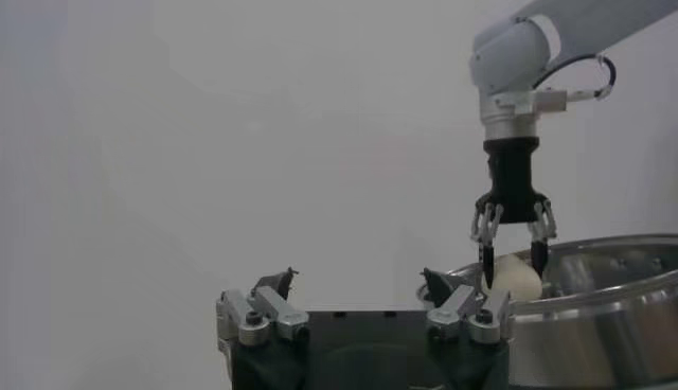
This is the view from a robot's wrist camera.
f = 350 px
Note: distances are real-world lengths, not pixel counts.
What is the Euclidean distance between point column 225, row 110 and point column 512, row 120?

They're about 454 millimeters apart.

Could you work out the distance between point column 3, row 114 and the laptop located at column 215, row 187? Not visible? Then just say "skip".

skip

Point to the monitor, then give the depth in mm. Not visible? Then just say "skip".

skip

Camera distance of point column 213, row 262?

The camera is 612 millimeters from point column 213, row 262.

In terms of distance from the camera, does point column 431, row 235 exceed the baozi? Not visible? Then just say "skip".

yes

